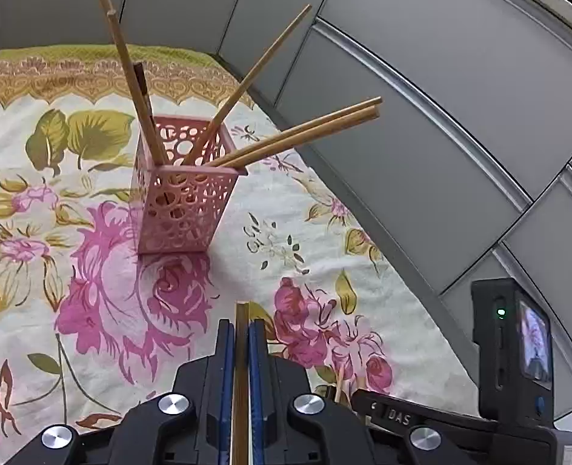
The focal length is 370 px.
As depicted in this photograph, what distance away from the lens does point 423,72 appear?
743 mm

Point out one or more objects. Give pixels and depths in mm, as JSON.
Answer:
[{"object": "thin wooden chopstick", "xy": [242, 450], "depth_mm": 120}]

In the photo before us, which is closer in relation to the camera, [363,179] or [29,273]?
[29,273]

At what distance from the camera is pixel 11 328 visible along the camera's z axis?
8.33 inches

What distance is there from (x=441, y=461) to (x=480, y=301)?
150 millimetres

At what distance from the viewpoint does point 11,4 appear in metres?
0.673

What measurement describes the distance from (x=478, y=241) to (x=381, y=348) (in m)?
0.509

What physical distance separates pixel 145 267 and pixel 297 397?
255 mm

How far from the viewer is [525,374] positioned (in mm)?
146

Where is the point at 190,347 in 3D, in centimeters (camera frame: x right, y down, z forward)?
(-7.3, 8.9, 27.3)

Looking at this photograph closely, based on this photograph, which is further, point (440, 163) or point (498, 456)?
point (440, 163)

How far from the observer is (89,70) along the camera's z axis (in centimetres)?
45.8

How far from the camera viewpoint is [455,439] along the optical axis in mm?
145

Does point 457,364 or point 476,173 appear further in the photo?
point 476,173

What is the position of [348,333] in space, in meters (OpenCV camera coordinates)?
(0.061, 0.096, 0.347)

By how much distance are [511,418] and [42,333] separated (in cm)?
29.7

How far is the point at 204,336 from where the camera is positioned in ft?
0.936

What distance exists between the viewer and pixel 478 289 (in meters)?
0.191
